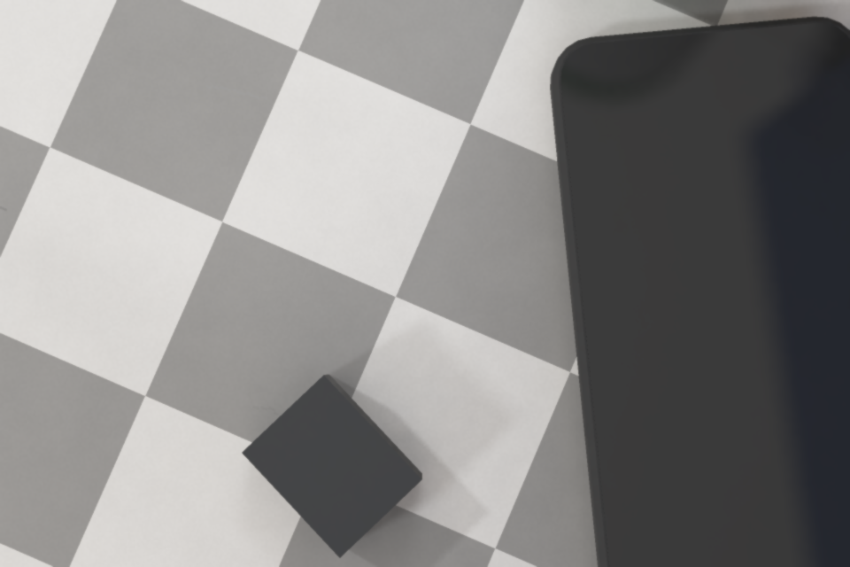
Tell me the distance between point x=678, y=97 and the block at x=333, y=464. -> 4.7 inches
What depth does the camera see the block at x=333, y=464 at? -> 12.0 inches
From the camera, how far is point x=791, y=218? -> 12.5 inches
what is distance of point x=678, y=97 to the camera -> 12.6 inches
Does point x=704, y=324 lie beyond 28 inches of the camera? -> no
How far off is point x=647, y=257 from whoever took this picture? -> 12.5 inches
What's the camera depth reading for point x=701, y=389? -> 12.4 inches
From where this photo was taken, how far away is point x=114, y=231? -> 12.8 inches
